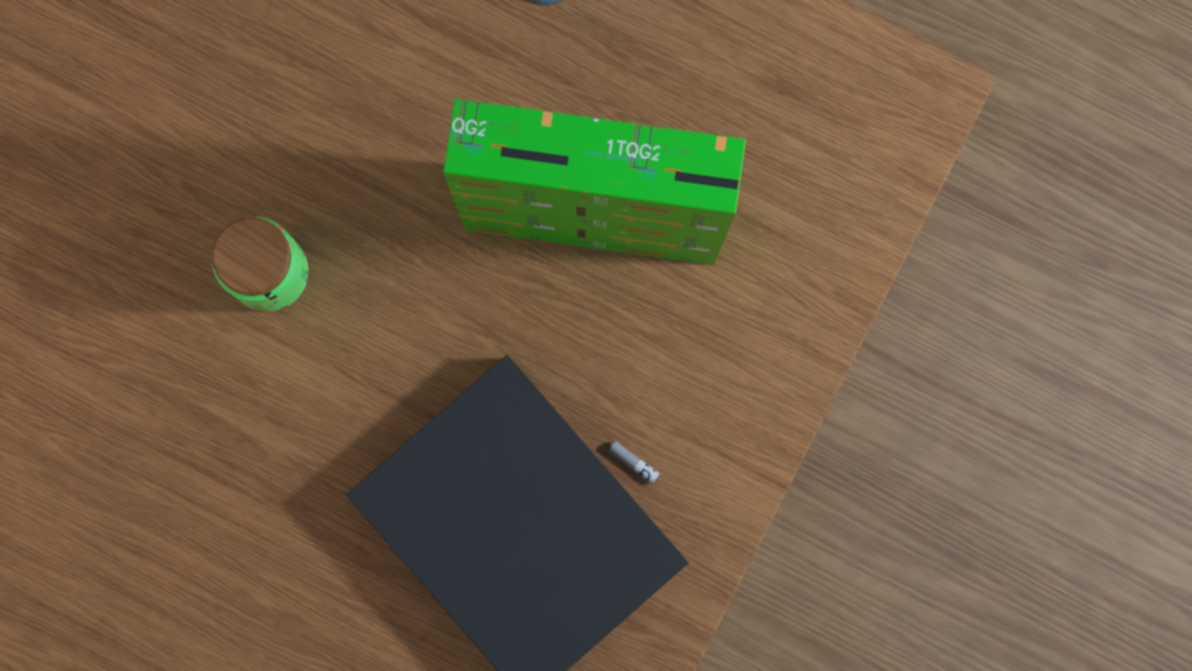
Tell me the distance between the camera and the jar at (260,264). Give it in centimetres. Approximately 189 centimeters.
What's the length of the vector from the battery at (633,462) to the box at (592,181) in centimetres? Approximately 34 centimeters.
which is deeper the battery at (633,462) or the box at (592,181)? The battery.
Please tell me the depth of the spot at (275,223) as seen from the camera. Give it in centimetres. Approximately 191 centimeters.
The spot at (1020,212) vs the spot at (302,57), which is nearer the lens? The spot at (302,57).
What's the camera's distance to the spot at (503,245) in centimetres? Approximately 200 centimeters.
